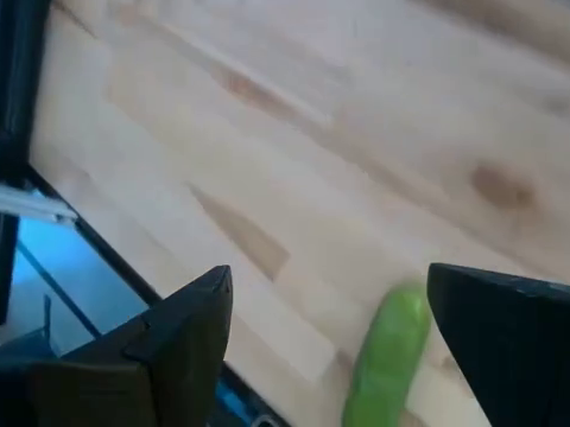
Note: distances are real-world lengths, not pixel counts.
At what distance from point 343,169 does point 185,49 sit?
0.549ft

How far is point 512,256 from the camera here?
0.21 m

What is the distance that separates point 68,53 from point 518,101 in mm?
410

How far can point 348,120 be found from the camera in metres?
0.25

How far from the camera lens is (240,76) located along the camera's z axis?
0.29 m

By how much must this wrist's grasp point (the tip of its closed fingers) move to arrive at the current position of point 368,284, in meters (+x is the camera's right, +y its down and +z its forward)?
(0.044, 0.030, 0.152)

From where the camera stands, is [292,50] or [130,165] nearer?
[292,50]

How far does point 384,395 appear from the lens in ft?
0.76

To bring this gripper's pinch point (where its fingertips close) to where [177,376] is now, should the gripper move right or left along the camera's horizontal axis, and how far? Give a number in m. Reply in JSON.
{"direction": "left", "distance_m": 0.033}

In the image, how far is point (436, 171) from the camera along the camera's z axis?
8.89 inches

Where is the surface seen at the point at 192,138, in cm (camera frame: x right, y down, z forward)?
(-7.7, -6.3, 32.4)

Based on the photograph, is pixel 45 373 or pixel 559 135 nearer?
pixel 45 373

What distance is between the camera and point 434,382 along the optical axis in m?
0.25

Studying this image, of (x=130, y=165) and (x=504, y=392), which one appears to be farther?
(x=130, y=165)

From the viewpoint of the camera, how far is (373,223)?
252mm

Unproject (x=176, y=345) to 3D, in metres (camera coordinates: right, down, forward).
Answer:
(-0.019, 0.024, 0.069)

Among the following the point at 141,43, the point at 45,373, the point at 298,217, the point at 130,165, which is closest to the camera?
the point at 45,373

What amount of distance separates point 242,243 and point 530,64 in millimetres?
225

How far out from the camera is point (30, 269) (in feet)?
1.72

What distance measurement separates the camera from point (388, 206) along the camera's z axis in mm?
244

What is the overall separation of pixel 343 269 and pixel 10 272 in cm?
52.7

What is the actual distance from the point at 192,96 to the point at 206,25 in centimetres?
5.5

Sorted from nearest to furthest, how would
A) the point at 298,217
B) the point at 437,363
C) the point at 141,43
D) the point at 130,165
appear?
the point at 437,363 < the point at 298,217 < the point at 141,43 < the point at 130,165

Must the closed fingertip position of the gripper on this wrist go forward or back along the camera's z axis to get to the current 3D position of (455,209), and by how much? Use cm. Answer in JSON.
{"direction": "forward", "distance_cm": 11.5}

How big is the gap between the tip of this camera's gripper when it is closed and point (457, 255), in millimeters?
149

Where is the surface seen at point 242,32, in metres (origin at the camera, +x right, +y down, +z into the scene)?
(-0.031, -0.132, 0.280)

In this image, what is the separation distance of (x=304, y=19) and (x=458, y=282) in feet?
0.73
